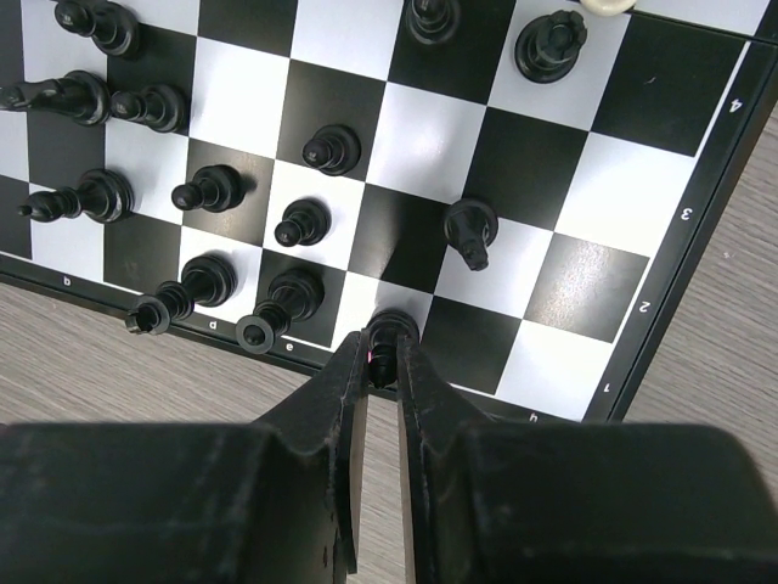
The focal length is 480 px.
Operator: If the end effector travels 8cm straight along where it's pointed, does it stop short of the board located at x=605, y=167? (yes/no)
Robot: No.
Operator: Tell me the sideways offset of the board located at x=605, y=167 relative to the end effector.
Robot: Laterally, the board located at x=605, y=167 lies away from the gripper tips by 6.8cm to the right.
